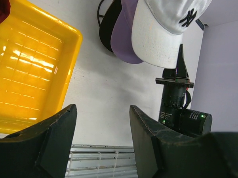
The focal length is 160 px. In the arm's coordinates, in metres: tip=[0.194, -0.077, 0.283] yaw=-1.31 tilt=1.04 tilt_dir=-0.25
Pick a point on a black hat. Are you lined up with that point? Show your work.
Black hat: at (108, 22)
Going straight down, the gripper lands at: (32, 95)
Gap right in the picture ≈ 0.158 m
Gap up in the picture ≈ 0.180 m
Picture right, in the arm's axes = (cos(yaw), sin(yaw)) = (cos(-1.31), sin(-1.31)) = (0.258, -0.966)
Picture up, in the arm's axes = (-sin(yaw), cos(yaw)) = (0.966, 0.258)
Move = gap right × picture right + gap up × picture up = 0.158 × (0.258, -0.966) + 0.180 × (0.966, 0.258) = (0.215, -0.106) m
New position = tip + move = (0.194, -0.077) + (0.215, -0.106) = (0.409, -0.183) m
Length of the move = √(0.215² + (-0.106)²) = 0.240 m
Lined up (within 0.02 m)? 0.240 ≥ 0.02, so no
